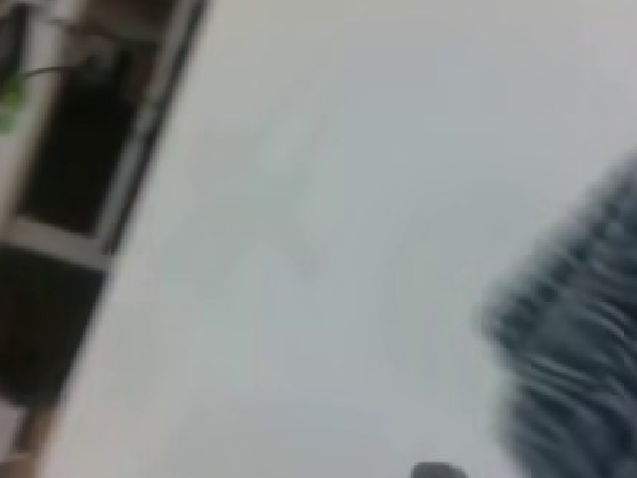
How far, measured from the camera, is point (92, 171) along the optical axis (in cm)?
159.5

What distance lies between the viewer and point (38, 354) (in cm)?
161.2

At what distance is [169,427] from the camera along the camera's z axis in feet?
1.87

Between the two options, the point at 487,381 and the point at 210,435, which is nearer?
the point at 487,381

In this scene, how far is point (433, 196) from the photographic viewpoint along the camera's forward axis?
1.402ft

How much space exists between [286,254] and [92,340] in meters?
0.26

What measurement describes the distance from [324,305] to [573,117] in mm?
168

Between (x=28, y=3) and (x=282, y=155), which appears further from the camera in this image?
(x=28, y=3)

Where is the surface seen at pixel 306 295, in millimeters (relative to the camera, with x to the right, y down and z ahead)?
(-6, 31, 488)

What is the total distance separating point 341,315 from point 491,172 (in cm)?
11.2

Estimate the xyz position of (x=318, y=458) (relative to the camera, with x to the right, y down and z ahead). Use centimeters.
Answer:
(0.0, 11.0, 44.0)

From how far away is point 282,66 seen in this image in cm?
57.9

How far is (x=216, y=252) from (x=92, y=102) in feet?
3.56

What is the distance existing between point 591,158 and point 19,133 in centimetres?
127.3

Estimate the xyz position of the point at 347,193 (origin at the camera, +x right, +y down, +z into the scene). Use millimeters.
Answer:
(16, -25, 484)

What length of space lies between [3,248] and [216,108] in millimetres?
995

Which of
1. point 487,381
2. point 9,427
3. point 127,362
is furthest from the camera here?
point 9,427

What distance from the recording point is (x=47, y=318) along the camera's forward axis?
1.62 metres

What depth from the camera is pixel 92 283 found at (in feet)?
5.33

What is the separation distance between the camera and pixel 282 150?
551 mm

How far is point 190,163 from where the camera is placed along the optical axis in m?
0.65

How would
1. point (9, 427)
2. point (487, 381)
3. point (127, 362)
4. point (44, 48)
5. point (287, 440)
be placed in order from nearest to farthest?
1. point (487, 381)
2. point (287, 440)
3. point (127, 362)
4. point (44, 48)
5. point (9, 427)

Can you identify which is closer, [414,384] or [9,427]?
[414,384]
